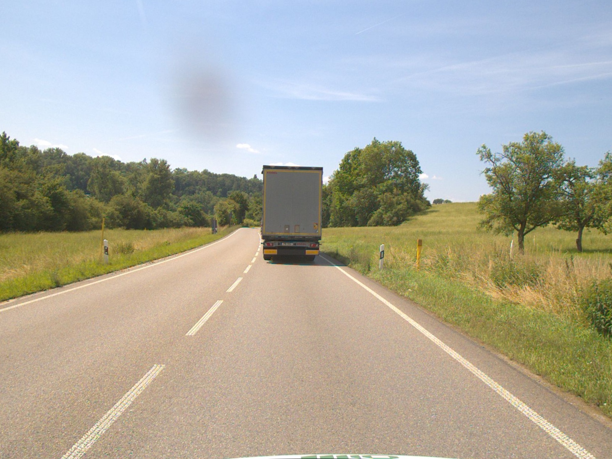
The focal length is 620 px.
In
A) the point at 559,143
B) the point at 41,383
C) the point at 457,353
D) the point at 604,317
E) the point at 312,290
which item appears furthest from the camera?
the point at 559,143

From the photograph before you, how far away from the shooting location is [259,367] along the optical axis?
6.86 meters

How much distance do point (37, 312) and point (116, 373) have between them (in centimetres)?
513

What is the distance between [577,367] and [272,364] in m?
3.22

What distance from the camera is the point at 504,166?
105 feet

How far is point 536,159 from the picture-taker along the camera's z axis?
29.9 m

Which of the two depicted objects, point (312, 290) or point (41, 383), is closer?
point (41, 383)

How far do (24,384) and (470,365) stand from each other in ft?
15.2

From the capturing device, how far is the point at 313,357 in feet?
24.2

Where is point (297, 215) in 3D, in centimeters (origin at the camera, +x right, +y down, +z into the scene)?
(-35, -53, 2560)

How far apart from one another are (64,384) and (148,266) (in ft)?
54.8

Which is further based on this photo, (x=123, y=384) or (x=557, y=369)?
(x=557, y=369)

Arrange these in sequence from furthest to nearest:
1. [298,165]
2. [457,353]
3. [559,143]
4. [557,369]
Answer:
[559,143], [298,165], [457,353], [557,369]

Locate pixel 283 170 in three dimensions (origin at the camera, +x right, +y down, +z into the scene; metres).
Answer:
(-0.93, -2.33, 25.60)

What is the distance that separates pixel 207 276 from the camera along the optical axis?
1883 centimetres

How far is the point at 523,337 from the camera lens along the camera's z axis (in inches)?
325

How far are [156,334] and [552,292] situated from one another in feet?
21.9

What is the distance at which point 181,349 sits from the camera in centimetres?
778

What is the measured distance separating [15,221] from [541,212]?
56.4 m

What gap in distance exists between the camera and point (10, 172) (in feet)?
233

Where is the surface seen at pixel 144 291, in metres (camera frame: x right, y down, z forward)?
(-3.72, 1.36, 14.29)

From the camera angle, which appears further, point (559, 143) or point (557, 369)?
point (559, 143)

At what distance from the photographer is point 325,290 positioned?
15.4m
